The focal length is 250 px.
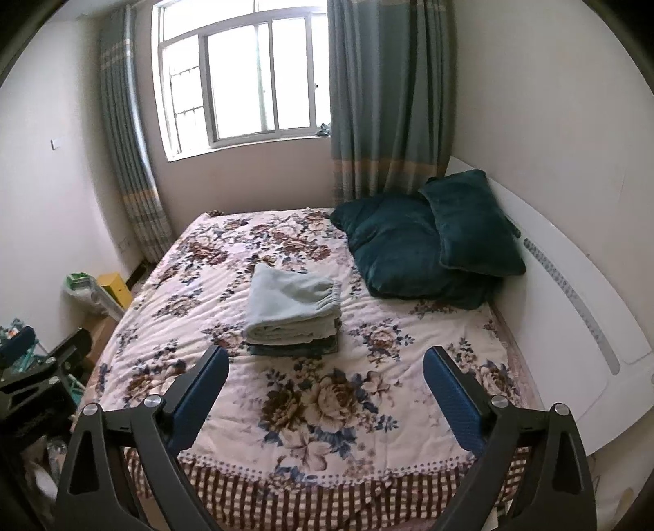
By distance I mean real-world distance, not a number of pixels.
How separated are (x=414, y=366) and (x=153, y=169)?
279.2cm

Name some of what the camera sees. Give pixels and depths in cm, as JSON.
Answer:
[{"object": "teal pillows", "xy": [425, 245], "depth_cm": 113.5}]

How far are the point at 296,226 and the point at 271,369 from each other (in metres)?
1.135

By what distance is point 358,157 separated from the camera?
1820 millimetres

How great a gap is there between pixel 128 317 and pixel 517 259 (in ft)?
7.018

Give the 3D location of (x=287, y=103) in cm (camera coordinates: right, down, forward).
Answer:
(-32.6, -153.4, 179.2)

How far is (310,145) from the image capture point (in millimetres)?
1862

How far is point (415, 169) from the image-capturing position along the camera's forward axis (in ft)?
6.058

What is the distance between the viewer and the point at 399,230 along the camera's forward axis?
124.5 centimetres

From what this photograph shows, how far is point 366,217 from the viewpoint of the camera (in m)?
1.548

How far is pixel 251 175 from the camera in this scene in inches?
79.97

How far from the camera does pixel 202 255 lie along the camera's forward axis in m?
1.573

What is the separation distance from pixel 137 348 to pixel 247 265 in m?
0.807

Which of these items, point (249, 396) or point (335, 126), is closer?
point (249, 396)

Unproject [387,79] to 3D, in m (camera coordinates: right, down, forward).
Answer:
(0.480, -1.532, 1.438)

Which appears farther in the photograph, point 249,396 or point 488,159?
point 488,159

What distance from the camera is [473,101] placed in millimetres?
1229

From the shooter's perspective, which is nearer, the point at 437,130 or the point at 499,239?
the point at 499,239
